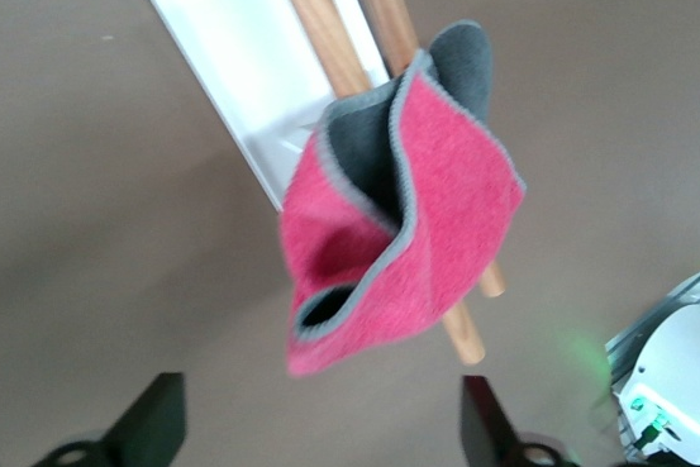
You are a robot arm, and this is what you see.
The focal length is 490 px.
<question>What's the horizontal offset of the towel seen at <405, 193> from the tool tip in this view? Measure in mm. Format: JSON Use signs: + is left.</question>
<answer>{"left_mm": -26}</answer>
